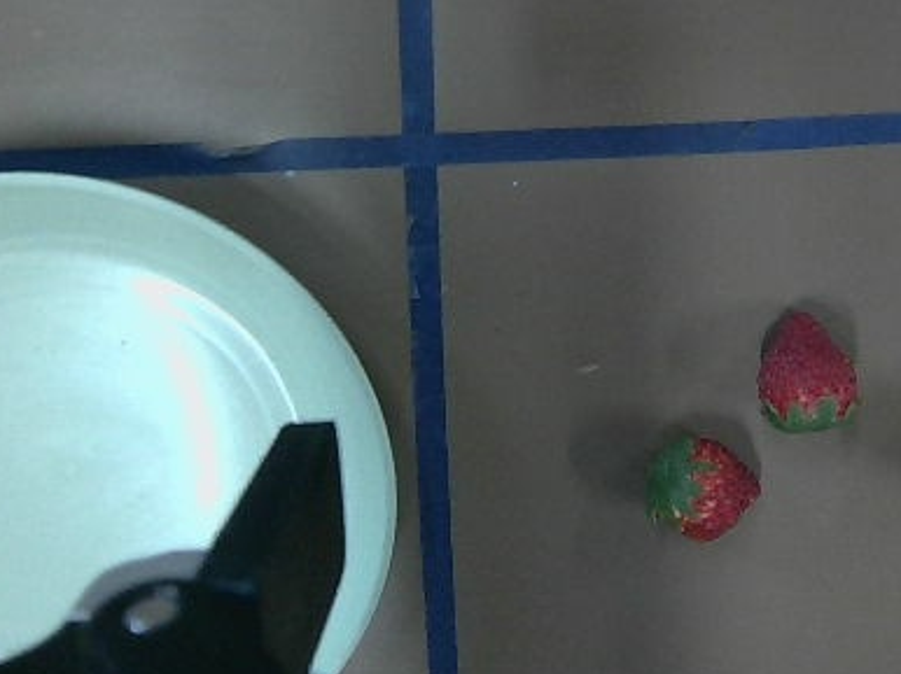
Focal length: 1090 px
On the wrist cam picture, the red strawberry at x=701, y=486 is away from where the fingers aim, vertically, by 8 cm down.
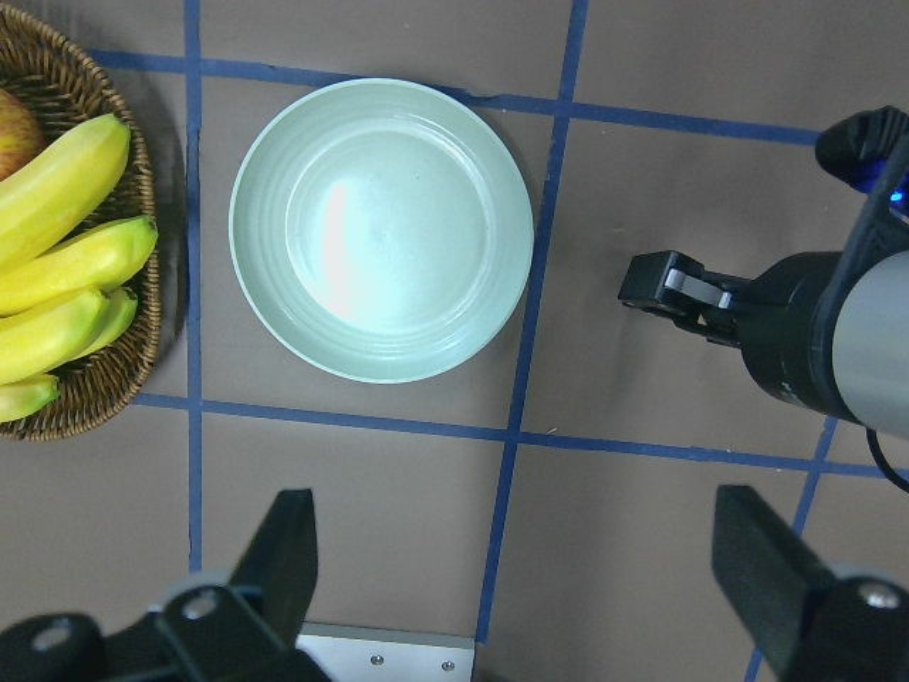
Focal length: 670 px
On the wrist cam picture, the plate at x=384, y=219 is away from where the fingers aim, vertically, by 6 cm up.
